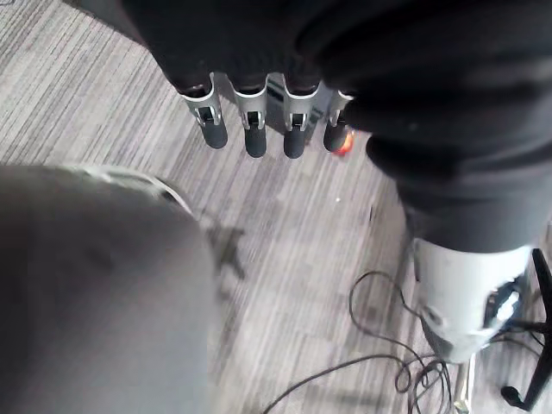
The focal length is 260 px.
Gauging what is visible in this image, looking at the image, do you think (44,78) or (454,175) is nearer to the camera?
(454,175)

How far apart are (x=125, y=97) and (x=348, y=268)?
68.6 centimetres

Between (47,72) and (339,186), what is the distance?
0.705 metres

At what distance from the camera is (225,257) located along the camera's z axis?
2.030ft

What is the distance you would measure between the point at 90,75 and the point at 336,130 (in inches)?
25.07

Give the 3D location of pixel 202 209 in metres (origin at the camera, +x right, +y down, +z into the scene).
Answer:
(-0.190, -0.014, 0.608)

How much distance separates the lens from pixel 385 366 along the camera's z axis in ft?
2.486

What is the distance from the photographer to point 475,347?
0.151 meters

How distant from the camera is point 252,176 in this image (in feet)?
2.158

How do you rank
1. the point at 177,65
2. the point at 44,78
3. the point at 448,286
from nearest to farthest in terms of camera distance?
the point at 177,65 < the point at 448,286 < the point at 44,78

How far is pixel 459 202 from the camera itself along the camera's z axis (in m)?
0.079

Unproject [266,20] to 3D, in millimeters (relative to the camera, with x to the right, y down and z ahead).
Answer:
(-4, -48, 65)

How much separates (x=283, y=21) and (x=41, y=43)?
2.403ft

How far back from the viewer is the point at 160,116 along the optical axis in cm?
59.2

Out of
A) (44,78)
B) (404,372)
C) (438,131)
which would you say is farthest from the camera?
(404,372)

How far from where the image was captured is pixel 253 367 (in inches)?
24.61

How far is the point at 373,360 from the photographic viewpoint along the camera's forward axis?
2.442ft

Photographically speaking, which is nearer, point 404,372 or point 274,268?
point 274,268

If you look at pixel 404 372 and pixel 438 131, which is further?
pixel 404 372

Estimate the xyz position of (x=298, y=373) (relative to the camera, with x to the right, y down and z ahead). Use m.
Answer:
(0.037, 0.400, 0.664)

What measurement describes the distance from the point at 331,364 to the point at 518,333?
2.356 feet

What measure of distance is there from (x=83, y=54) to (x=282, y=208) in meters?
0.541

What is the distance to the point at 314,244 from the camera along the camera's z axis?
703 mm
